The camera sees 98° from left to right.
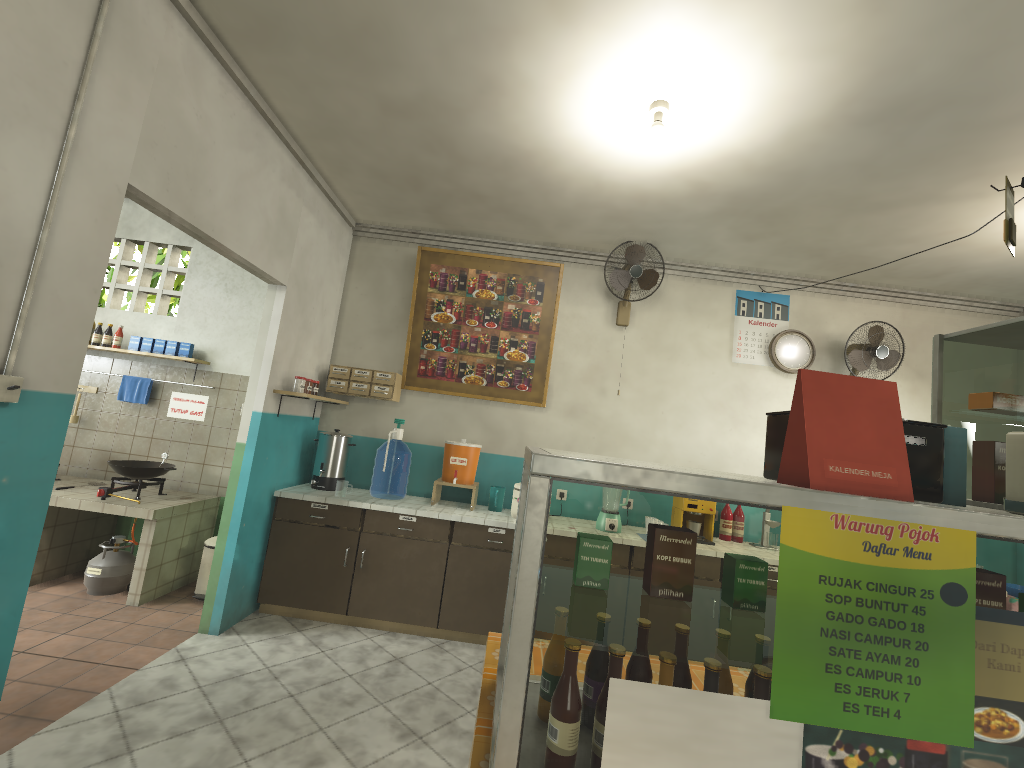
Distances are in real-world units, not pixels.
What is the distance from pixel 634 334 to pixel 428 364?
1.659 metres

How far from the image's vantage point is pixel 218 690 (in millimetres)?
2079

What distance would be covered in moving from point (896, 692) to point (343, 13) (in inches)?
98.42

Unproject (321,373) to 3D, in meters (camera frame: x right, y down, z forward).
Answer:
(-1.473, -0.081, 3.422)

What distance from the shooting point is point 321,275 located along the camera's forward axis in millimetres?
3220

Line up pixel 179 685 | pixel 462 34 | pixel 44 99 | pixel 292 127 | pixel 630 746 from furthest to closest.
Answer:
1. pixel 292 127
2. pixel 179 685
3. pixel 462 34
4. pixel 44 99
5. pixel 630 746

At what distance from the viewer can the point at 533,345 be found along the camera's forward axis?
11.365ft

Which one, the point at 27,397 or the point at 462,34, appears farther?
the point at 462,34

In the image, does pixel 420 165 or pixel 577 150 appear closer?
pixel 577 150

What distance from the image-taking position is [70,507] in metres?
2.800

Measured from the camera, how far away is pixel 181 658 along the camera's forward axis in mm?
2289

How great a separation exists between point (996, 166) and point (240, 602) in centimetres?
465.0

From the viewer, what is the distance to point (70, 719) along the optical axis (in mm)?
1784

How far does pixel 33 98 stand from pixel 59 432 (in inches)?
41.06

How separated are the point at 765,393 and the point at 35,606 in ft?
16.520

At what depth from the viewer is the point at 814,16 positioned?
1507 mm

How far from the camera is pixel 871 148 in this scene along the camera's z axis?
206.8 cm

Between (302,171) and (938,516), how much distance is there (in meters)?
3.283

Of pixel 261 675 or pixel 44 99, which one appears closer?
pixel 44 99

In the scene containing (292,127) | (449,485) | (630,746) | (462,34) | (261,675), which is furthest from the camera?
(449,485)

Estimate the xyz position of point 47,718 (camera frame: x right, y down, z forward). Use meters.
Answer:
(-1.860, 1.340, 1.773)

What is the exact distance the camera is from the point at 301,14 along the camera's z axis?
5.778ft

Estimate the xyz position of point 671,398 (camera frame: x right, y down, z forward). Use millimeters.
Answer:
(1256, 114, 3486)
